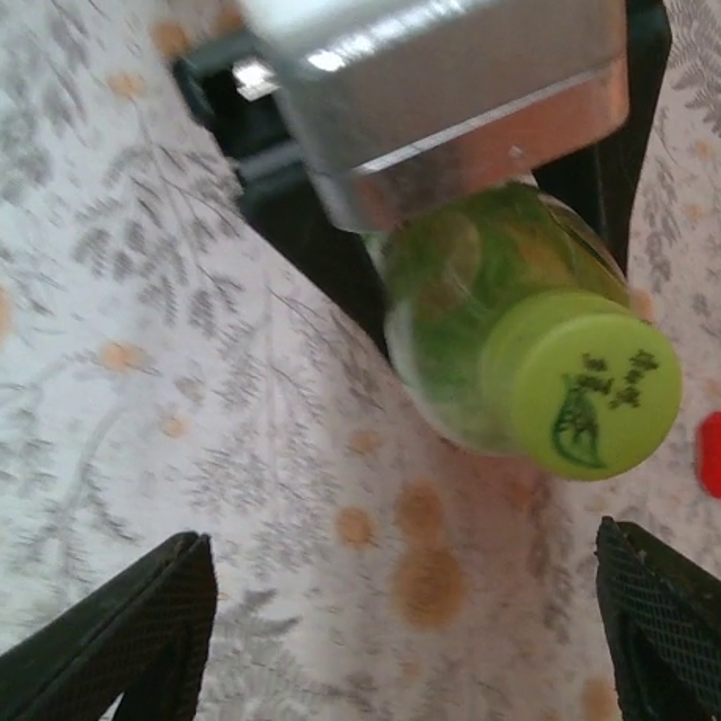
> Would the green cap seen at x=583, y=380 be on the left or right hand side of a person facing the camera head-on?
left
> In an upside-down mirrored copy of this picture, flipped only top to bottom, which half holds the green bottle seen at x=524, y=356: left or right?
right
